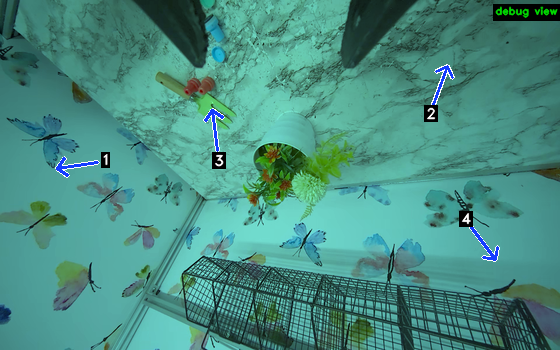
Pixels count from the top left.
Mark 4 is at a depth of 34.7 centimetres.
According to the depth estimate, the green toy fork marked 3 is 49.1 centimetres from the camera.
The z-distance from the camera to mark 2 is 30.1 centimetres.
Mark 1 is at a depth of 57.5 centimetres.
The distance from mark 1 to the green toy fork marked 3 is 50.8 centimetres.
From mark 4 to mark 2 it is 32.6 centimetres.
